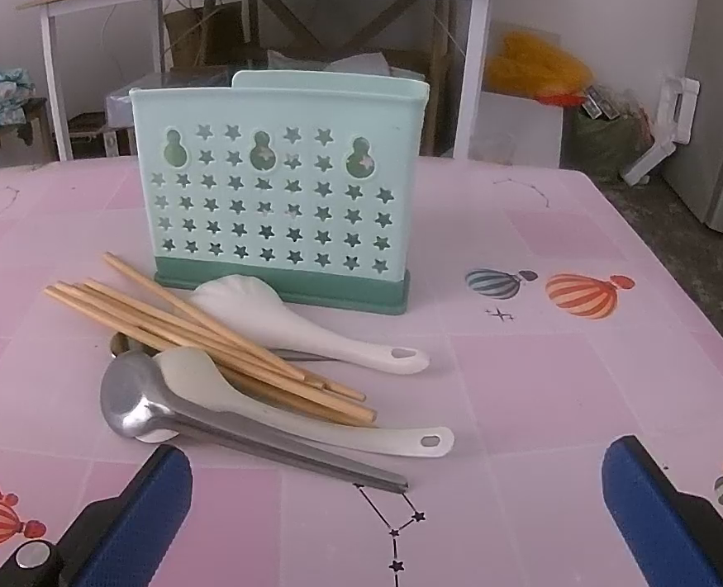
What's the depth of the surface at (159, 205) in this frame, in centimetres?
The camera is 32.1 centimetres from the surface at (159, 205).
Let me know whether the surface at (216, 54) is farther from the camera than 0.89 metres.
yes
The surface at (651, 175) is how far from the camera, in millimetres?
1944 millimetres or so.
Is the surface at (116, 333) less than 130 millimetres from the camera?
no
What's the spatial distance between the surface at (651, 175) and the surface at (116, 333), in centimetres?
The distance is about 225.5 centimetres.
